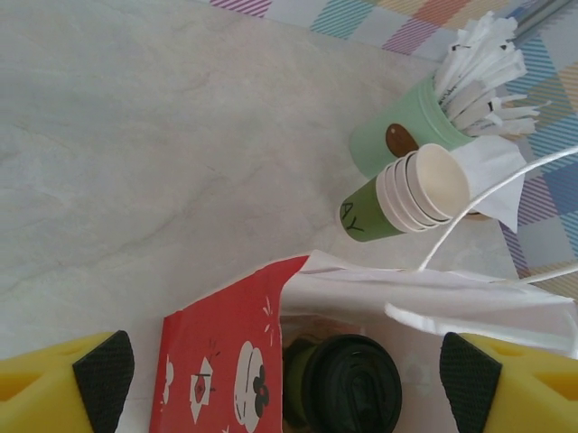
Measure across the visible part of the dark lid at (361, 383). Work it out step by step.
True size: about 8.3 cm
Edge pixels: (302, 383), (400, 383)
Size in the image = 400 - 302 = 98 px
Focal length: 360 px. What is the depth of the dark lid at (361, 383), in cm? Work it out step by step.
Depth = focal length * true size / size in the image = 360 * 8.3 / 98 = 30.5 cm
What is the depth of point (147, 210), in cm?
37.2
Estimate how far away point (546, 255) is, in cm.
71.3
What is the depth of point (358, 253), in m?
0.499
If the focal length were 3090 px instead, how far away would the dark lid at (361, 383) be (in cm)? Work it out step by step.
Depth = focal length * true size / size in the image = 3090 * 8.3 / 98 = 261.7 cm
